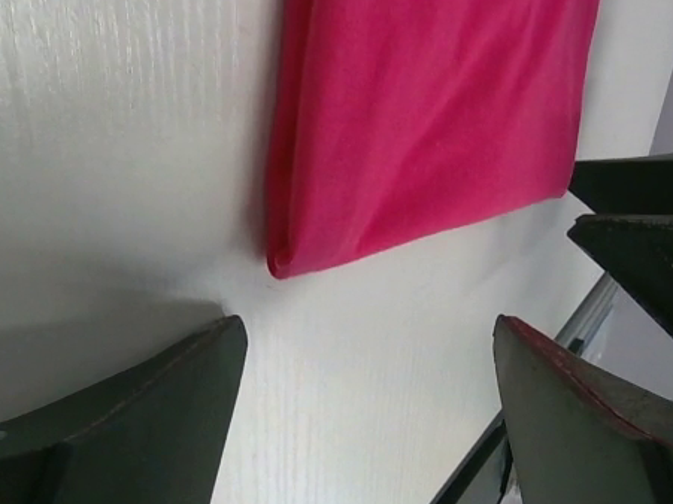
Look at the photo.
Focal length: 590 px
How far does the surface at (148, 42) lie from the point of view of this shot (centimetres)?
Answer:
9.7 cm
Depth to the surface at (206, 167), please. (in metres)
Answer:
0.115 m
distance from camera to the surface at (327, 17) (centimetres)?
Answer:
12.0 cm
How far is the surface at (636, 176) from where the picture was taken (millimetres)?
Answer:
334 mm
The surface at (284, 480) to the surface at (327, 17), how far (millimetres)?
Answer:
136 mm
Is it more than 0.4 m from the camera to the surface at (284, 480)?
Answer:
No
